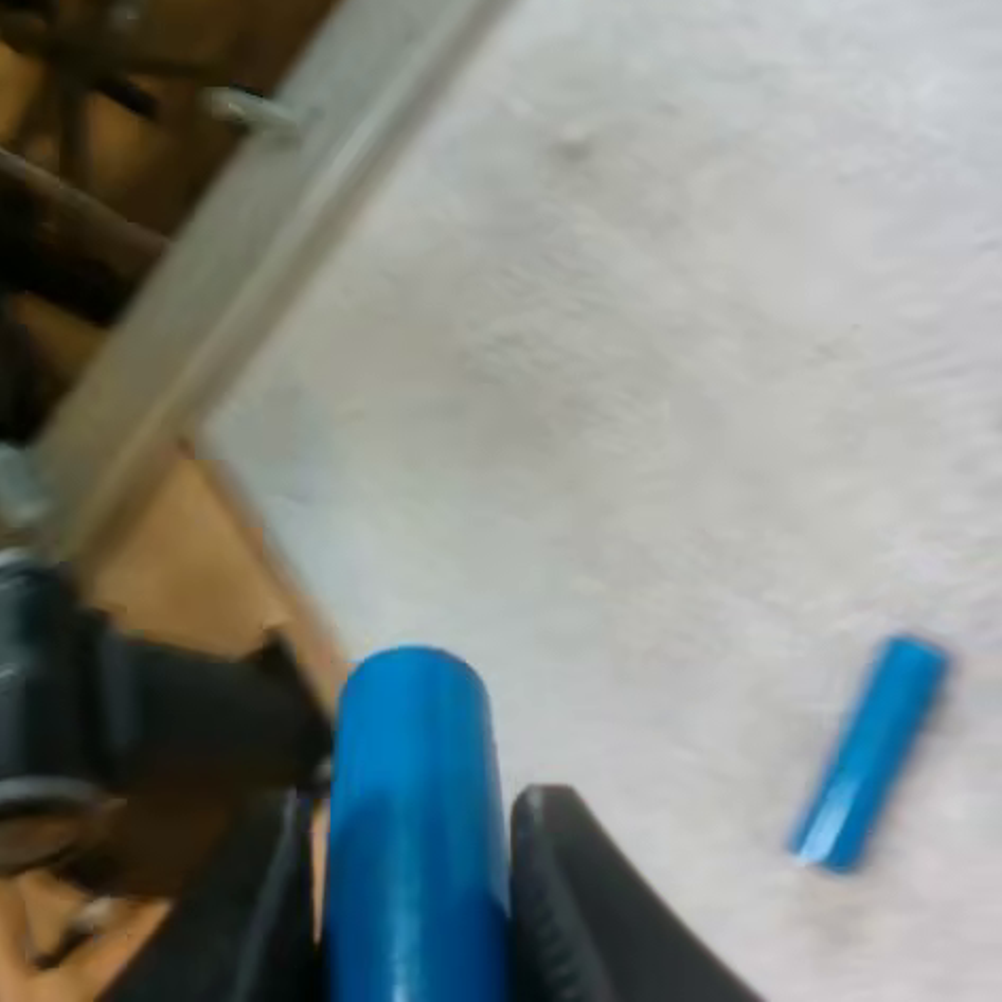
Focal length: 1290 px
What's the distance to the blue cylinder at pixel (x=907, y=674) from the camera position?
Looking through the camera, the blue cylinder at pixel (x=907, y=674) is about 0.346 m away.

